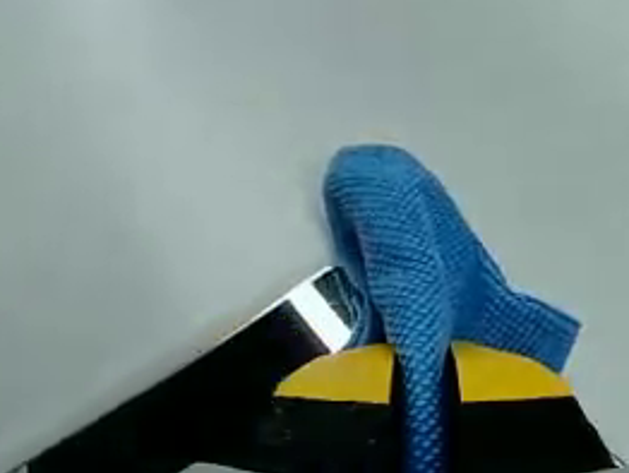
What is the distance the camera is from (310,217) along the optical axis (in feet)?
0.521

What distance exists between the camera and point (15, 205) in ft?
0.536

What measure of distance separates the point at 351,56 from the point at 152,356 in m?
0.133

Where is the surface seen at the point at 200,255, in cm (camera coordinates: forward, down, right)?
(15.4, 0.7, -3.5)

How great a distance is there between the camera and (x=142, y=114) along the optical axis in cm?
18.0

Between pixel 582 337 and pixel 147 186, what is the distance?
14.6 cm

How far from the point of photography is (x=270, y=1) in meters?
0.209

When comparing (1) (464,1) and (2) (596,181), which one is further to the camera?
(1) (464,1)

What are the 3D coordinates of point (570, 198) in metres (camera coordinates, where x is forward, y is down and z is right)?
(0.157, -0.010, 0.087)

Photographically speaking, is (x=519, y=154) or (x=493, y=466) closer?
(x=493, y=466)

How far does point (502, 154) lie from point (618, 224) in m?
0.048

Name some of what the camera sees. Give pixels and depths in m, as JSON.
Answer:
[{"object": "cloth", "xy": [416, 258], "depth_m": 0.110}]

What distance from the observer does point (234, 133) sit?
175 mm

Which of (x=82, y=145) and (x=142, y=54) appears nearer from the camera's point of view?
(x=82, y=145)

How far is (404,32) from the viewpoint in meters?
0.197

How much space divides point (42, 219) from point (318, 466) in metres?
0.134

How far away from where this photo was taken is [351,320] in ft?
0.461

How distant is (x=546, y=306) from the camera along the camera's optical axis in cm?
12.0
